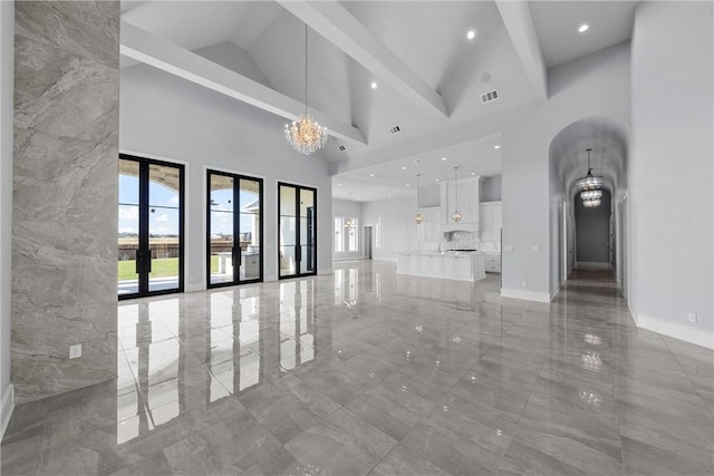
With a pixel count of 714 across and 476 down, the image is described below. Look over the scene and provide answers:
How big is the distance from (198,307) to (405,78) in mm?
5863

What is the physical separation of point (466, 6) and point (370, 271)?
830cm

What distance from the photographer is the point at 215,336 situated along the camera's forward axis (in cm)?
379

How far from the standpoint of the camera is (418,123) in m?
7.38

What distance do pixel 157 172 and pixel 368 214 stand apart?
39.9ft

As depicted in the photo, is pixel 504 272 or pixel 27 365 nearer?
pixel 27 365

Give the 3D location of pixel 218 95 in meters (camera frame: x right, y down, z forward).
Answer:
(-3.65, -3.75, 7.43)

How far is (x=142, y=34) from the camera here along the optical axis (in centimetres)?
459

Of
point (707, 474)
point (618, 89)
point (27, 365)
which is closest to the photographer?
point (707, 474)

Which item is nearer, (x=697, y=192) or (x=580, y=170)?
(x=697, y=192)

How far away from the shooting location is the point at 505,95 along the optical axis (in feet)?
19.3

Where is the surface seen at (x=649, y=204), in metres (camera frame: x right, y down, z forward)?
(4.15, -0.47, 4.01)

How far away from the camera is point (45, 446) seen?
1.75 m

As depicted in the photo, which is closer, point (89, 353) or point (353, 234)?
point (89, 353)

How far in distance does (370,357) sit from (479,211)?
9.54 m

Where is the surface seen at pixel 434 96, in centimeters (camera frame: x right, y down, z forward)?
(174, -318, 635)

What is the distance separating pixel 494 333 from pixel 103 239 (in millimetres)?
4516

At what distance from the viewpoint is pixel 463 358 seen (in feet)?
9.96

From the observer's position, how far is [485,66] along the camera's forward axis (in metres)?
5.68

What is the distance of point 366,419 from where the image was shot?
79.2 inches

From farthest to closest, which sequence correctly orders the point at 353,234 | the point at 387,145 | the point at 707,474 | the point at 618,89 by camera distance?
the point at 353,234 → the point at 387,145 → the point at 618,89 → the point at 707,474

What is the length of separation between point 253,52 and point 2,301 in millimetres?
8382

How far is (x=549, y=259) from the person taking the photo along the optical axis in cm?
572
